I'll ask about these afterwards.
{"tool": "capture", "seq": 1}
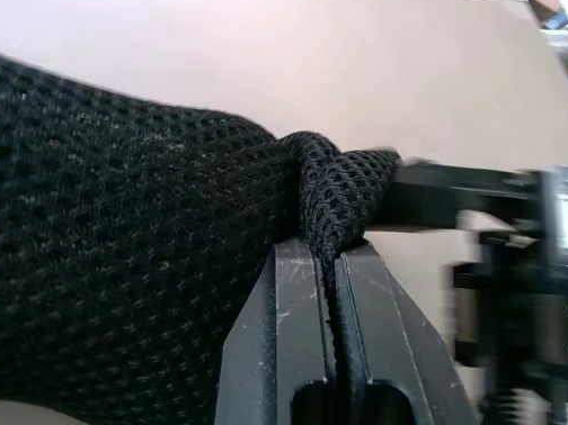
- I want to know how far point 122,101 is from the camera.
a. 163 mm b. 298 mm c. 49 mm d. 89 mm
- d
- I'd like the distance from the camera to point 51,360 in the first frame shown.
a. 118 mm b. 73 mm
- b
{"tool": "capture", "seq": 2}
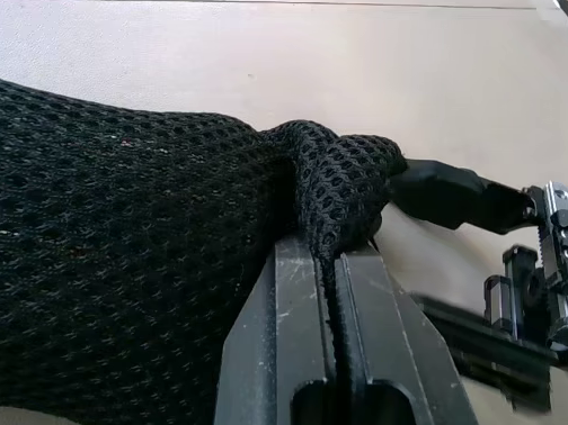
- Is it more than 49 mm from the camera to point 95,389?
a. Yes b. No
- a
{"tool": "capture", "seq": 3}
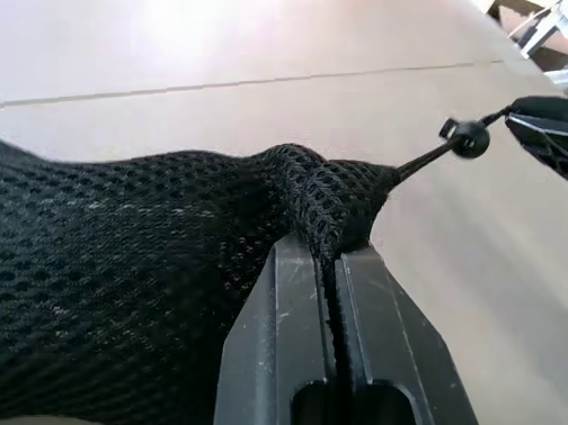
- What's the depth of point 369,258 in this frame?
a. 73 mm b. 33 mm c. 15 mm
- a
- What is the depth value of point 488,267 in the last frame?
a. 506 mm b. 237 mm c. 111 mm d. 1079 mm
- b
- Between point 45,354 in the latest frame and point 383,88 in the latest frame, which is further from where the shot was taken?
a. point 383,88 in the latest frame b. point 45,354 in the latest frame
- a
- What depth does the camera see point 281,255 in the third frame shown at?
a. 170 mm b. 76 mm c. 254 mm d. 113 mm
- b
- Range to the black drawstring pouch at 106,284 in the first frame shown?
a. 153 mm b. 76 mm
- b
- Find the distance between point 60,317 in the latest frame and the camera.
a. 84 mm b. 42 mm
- a
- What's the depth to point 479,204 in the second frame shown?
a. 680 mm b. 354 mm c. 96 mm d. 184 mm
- d
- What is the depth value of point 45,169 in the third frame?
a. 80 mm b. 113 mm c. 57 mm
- b
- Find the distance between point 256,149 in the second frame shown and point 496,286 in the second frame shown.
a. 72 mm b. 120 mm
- b
